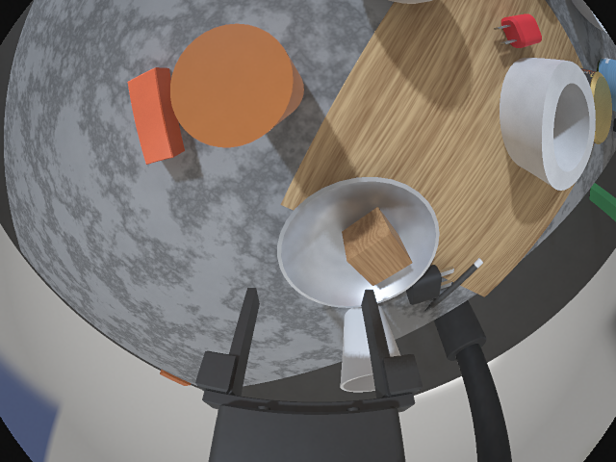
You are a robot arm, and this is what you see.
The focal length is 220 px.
**Question:** Ranking the cup at <360, 352> and the cylinder at <234, 86> by distance from the camera, which comes out farther?
**Answer:** cup

**Question:** Ranking the charger at <428, 285> and the block at <374, 247> by distance from the camera, which comes out farther?
**Answer:** charger

**Question:** Ranking the spot at <500, 81> and the spot at <473, 266> by distance from the camera, which comes out farther?
**Answer:** spot at <473, 266>

**Question:** Ranking the spot at <426, 209> and the bowl at <322, 246> by distance from the camera, which comes out farther?
**Answer:** bowl at <322, 246>

**Question:** Ranking the spot at <482, 313> and the pen at <455, 284> by distance from the camera, which comes out farther?
**Answer:** spot at <482, 313>

**Question:** Say the depth of the spot at <152, 177>. (Unit: cm) Leave out the unit.
**Answer:** 15.9

